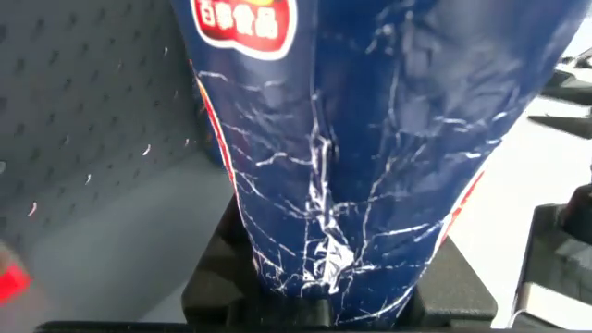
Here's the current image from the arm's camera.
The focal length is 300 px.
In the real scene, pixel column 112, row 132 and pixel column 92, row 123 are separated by 2 cm, point to point.
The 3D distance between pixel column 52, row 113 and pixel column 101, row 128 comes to 4 cm.
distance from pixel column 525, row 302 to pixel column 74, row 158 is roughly 53 cm
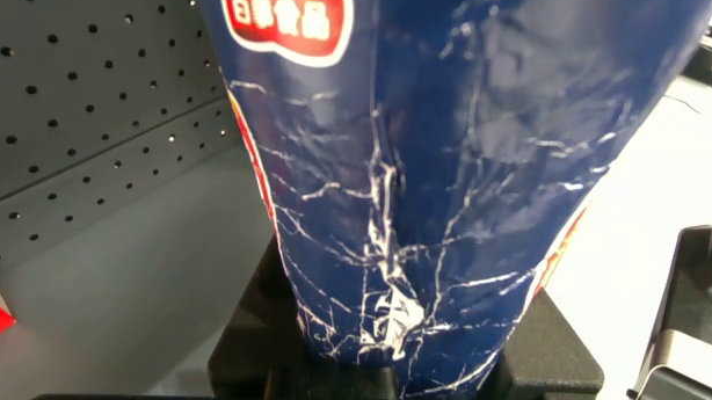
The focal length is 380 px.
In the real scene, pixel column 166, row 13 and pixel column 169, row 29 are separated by 1 cm, point to point.
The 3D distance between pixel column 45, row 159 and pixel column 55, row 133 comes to 2 cm.
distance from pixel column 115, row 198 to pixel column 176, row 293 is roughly 10 cm
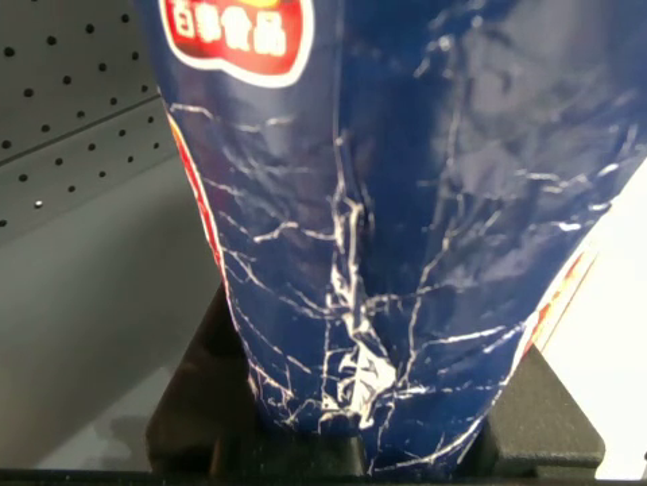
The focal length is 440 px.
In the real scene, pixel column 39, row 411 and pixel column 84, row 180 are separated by 16 cm, point to point.
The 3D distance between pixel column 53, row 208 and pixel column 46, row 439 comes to 16 cm.
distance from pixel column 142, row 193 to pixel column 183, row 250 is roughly 7 cm
